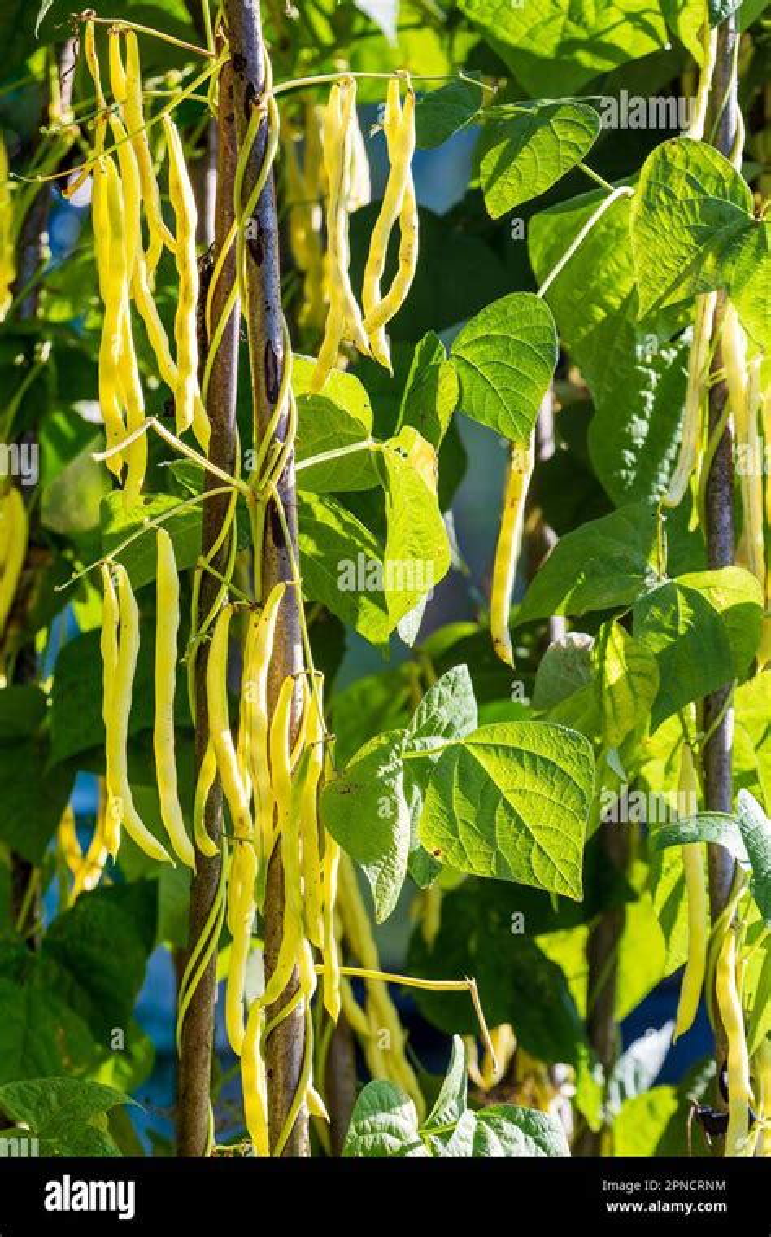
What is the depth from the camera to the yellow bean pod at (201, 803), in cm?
207.7
